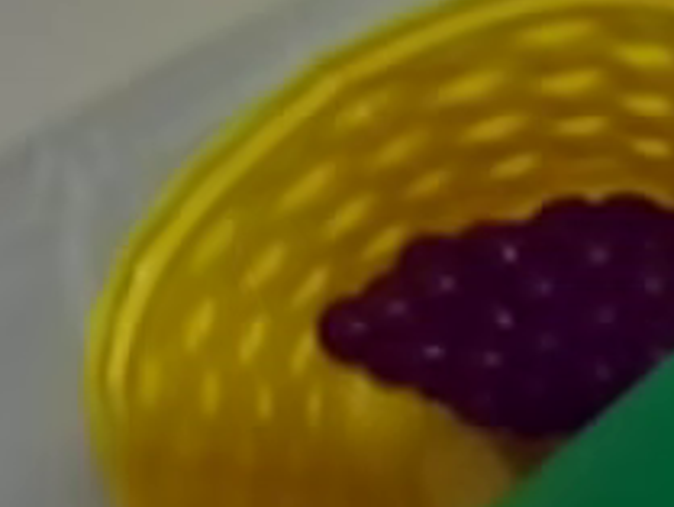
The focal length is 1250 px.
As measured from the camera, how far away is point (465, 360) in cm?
35.9

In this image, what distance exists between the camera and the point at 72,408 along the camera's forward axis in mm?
467

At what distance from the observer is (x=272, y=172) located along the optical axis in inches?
13.51

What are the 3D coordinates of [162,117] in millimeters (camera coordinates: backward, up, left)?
(-478, 52, 68)

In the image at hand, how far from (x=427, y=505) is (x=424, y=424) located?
24 mm

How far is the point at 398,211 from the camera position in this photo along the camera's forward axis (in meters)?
0.367

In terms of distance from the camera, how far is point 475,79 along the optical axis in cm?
33.8

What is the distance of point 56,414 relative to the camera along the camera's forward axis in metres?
0.469

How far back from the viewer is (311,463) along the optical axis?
14.37 inches

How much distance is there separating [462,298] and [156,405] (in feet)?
0.312

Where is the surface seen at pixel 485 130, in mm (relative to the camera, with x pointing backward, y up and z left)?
(-351, 35, -42)

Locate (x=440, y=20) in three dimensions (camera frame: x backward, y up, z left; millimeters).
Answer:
(-327, 61, -26)

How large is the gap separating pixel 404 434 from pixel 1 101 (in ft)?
0.709

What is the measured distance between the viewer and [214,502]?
33.1 centimetres

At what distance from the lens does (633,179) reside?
357mm

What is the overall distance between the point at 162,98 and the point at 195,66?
0.018 m
